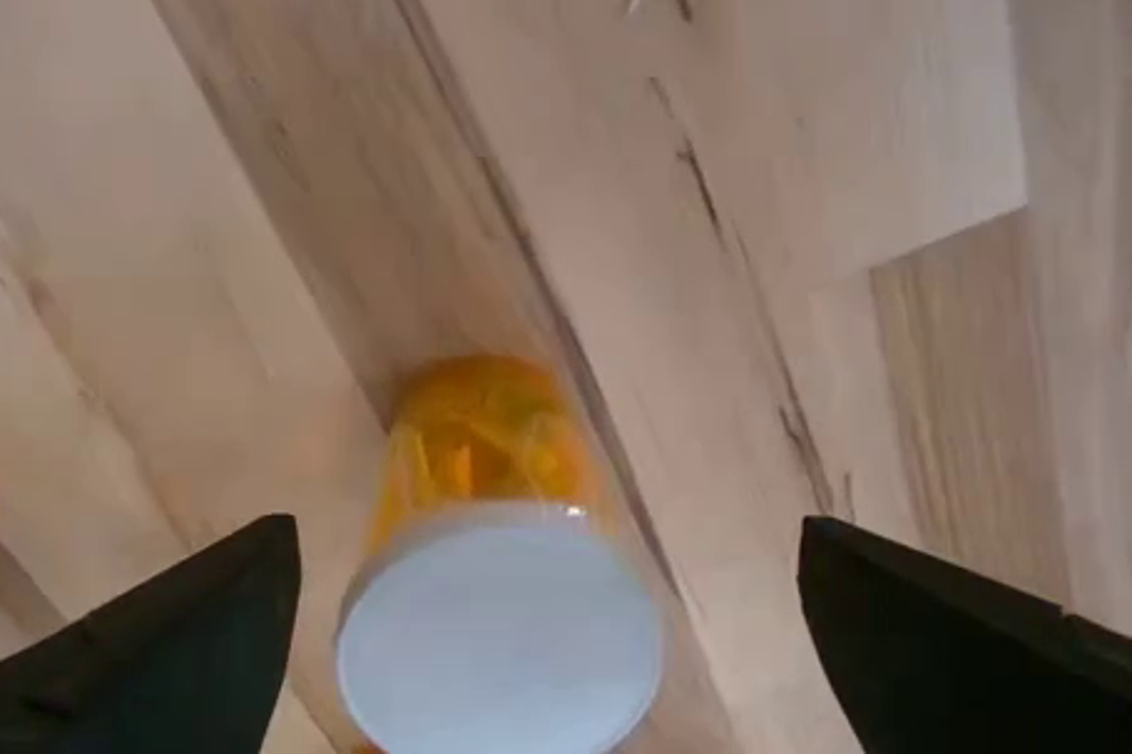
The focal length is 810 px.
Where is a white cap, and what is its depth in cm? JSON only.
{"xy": [501, 638], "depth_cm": 10.9}
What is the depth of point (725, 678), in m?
0.199
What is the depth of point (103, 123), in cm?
13.8
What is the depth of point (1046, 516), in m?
0.182
